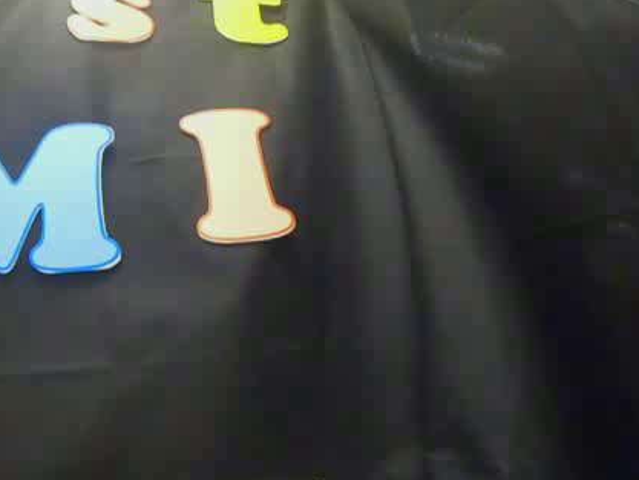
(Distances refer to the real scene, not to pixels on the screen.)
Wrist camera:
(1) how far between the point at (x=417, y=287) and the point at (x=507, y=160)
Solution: 0.318 meters
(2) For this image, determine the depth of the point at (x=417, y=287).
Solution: 0.891 meters
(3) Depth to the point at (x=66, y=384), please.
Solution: 0.659 meters
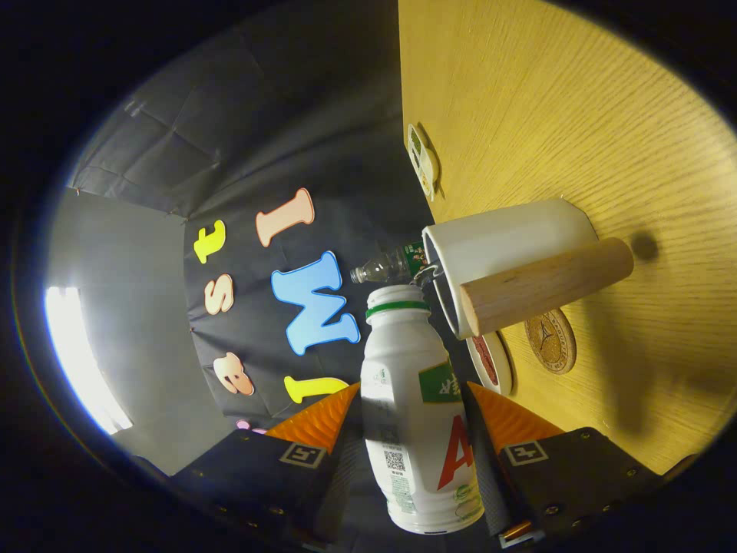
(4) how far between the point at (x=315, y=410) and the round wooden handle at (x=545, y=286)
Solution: 0.115 meters
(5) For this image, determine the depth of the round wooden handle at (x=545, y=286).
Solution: 0.064 meters
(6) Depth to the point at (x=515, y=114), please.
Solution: 0.115 meters
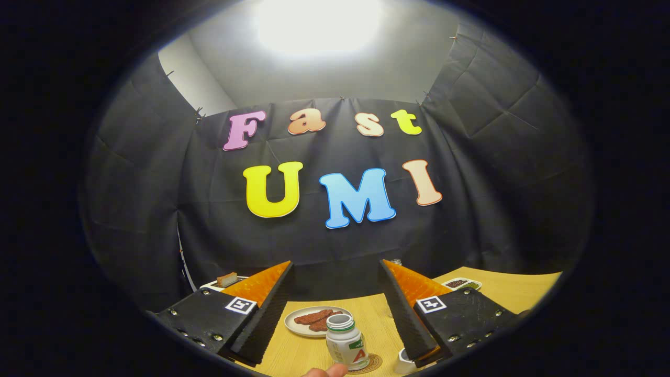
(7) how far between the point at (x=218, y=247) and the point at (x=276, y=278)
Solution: 0.822 meters
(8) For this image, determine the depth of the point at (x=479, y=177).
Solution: 0.804 meters
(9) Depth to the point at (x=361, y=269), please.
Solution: 0.722 meters
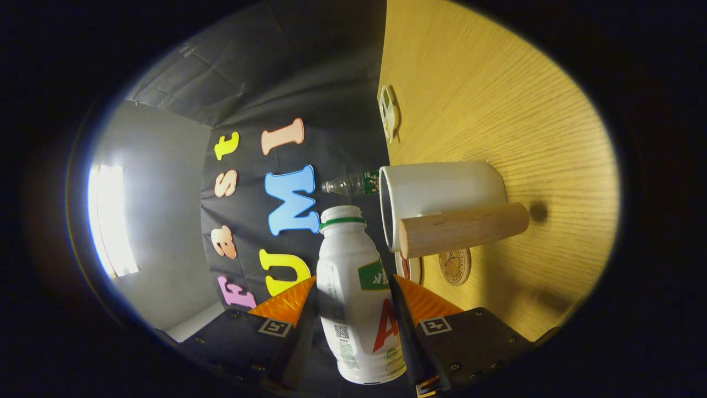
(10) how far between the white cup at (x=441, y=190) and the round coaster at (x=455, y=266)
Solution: 0.129 meters
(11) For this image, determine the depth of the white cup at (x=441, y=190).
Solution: 0.095 meters
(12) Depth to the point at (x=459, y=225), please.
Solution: 0.067 meters
